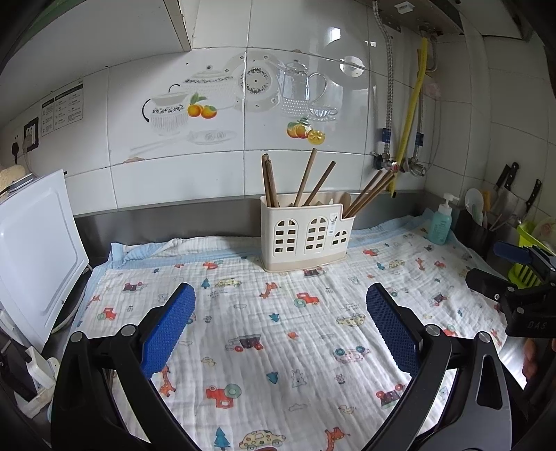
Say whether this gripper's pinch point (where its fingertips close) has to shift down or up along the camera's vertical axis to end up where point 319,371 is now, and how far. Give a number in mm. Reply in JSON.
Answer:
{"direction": "down", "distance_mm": 161}

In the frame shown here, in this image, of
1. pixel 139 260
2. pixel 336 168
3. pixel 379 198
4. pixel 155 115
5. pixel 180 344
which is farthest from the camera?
pixel 379 198

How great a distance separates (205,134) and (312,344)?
1.475ft

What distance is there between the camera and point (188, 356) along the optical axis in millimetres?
238

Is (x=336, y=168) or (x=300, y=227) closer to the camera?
(x=300, y=227)

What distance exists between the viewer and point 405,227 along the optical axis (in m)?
0.625

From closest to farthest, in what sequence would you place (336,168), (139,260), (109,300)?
(109,300)
(139,260)
(336,168)

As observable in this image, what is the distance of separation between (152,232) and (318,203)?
15.41 inches

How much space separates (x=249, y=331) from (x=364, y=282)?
24.6 cm

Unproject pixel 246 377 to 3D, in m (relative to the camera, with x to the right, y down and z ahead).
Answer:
(-0.043, 0.197, 0.221)

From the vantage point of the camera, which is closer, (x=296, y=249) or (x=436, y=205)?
(x=296, y=249)

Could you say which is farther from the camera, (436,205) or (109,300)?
(436,205)

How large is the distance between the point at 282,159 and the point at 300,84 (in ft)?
0.626

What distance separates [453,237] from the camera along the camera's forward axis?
51.4 centimetres

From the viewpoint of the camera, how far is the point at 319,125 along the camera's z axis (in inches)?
18.83

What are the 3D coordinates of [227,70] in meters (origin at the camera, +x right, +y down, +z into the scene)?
(-0.114, -0.332, 0.365)

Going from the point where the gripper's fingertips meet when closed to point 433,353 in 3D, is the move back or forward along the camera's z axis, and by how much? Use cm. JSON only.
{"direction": "back", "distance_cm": 8.1}

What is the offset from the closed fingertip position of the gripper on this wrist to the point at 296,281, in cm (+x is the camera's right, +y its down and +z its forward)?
(3.1, 7.5, 27.5)

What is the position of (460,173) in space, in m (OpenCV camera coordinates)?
(0.594, -0.168, 0.507)

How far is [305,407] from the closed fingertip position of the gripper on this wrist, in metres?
0.194

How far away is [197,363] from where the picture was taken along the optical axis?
23.0 cm

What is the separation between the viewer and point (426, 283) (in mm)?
380

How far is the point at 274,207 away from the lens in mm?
365

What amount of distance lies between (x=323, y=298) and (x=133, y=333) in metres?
0.342

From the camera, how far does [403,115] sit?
1.715ft

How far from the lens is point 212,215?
476 millimetres

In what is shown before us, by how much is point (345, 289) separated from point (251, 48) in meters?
0.549
